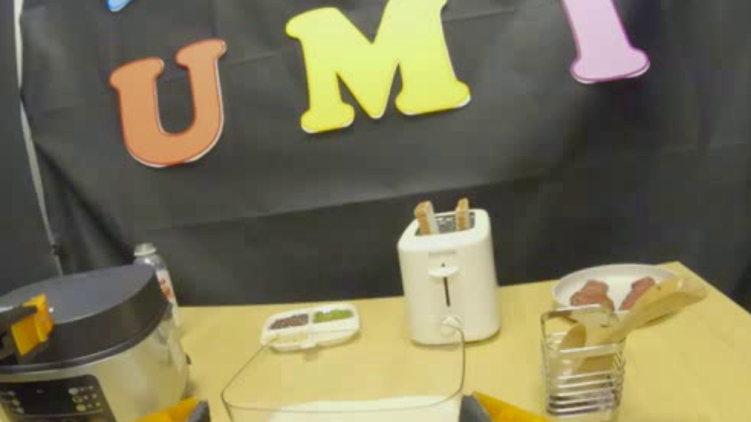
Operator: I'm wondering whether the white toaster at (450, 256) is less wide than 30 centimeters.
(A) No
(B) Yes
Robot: (B)
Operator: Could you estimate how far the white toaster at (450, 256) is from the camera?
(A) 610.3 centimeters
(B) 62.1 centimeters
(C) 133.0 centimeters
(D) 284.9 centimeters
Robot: (B)
